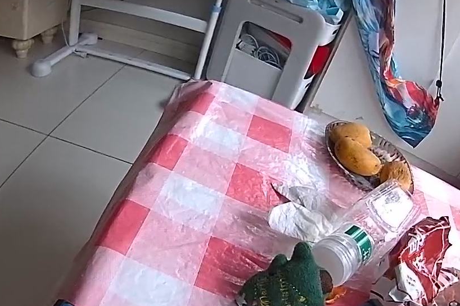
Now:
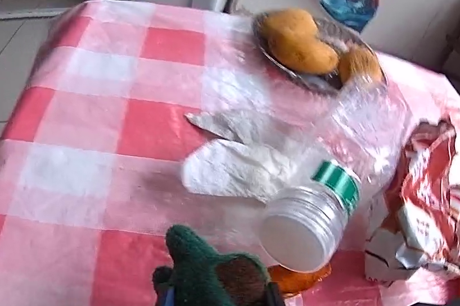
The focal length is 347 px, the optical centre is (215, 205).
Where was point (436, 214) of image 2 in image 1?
[423, 277]
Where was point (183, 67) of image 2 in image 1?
[273, 150]
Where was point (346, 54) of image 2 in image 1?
[388, 164]
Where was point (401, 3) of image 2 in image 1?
[455, 123]
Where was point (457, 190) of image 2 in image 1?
[447, 271]
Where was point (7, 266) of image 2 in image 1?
[147, 239]
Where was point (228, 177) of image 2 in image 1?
[294, 225]
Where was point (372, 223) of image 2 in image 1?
[378, 272]
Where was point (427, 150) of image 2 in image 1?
[424, 234]
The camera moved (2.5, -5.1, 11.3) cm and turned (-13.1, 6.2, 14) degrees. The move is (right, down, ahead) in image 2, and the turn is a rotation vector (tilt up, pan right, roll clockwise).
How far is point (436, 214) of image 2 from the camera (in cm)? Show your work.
Match in image 1: (423, 277)
Lens distortion: too large to triangulate
Depth by eye ≈ 19.9 cm
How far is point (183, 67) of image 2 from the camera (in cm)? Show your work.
Match in image 1: (273, 150)
Lens distortion: too large to triangulate
Depth by eye ≈ 27.4 cm
